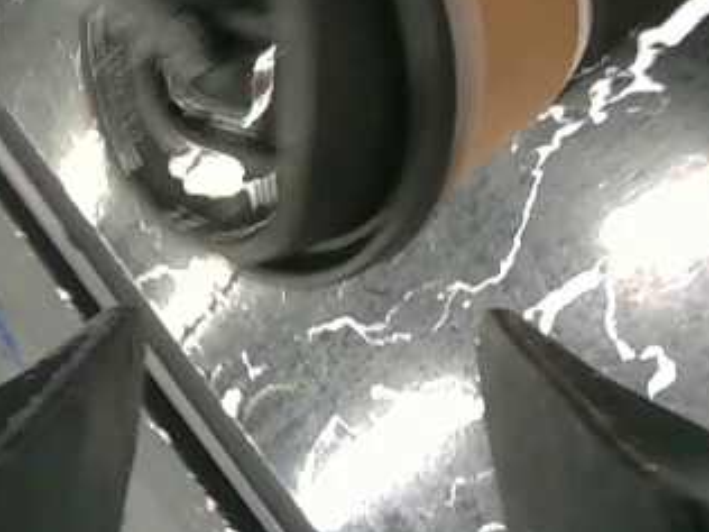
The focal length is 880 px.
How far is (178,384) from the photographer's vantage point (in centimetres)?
36.7

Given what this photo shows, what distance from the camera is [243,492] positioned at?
368 mm

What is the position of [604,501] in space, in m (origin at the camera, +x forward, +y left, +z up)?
(0.073, -0.020, -0.019)

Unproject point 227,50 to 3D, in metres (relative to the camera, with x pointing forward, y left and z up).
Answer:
(0.149, 0.022, 0.037)

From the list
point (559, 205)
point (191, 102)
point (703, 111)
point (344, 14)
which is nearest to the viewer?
point (344, 14)

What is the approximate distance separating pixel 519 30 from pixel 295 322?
164mm

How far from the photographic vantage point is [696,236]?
0.729 ft

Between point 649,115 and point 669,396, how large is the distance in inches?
3.00

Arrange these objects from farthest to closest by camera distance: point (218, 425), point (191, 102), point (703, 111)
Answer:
point (218, 425)
point (703, 111)
point (191, 102)

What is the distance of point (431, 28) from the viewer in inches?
5.31

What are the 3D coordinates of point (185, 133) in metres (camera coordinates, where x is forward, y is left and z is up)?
(0.159, 0.031, 0.024)

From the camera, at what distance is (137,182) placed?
172mm

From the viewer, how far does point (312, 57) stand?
13.1 cm

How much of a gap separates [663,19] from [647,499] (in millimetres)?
164

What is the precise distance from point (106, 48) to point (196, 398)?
0.221 m

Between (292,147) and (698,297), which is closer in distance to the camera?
(292,147)

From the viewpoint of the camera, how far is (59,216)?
1.248 feet

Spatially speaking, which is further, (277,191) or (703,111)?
(703,111)

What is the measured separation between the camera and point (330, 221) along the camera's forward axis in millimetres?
147

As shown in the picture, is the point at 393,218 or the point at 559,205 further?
the point at 559,205

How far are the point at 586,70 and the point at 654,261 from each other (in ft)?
0.172

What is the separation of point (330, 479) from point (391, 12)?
225 mm

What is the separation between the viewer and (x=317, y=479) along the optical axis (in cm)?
33.4
